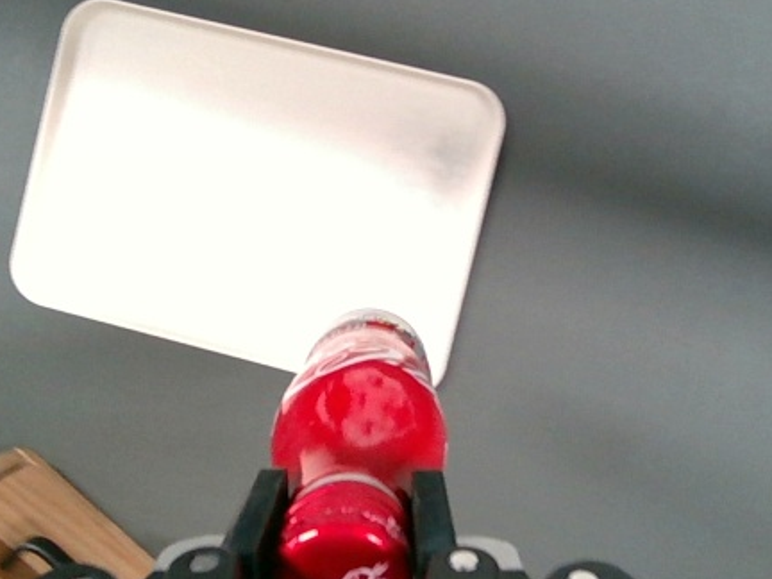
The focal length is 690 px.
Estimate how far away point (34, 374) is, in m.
0.595
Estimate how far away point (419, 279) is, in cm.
57.1
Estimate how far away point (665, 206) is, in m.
0.560
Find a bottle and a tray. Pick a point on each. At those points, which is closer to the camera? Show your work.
Bottle: at (356, 415), depth ≈ 16.0 cm
Tray: at (249, 181), depth ≈ 57.8 cm
Depths: 16.0 < 57.8
Answer: bottle
